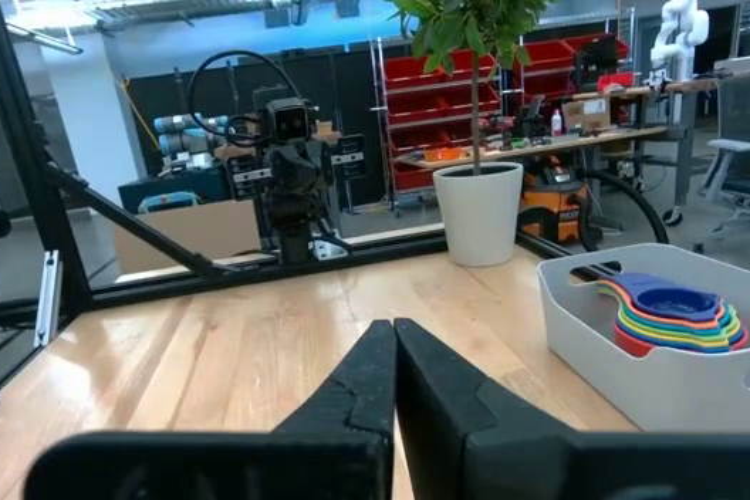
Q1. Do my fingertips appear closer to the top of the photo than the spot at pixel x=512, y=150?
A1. no

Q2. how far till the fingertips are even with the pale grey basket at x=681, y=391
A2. around 148mm

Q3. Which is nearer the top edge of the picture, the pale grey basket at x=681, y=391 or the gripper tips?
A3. the gripper tips

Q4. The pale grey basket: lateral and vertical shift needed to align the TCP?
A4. 202mm right; 124mm down

